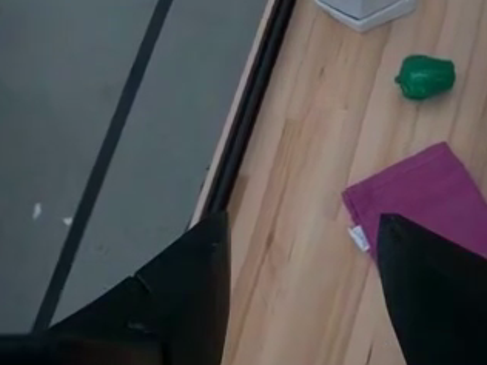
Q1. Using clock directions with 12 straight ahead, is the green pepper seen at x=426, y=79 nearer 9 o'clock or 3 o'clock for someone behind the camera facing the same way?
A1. 3 o'clock.

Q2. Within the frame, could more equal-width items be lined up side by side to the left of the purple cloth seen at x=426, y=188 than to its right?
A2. Yes.

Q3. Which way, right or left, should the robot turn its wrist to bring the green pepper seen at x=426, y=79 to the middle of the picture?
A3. Right.

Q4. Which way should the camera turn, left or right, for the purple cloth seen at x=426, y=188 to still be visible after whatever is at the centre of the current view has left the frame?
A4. Right.

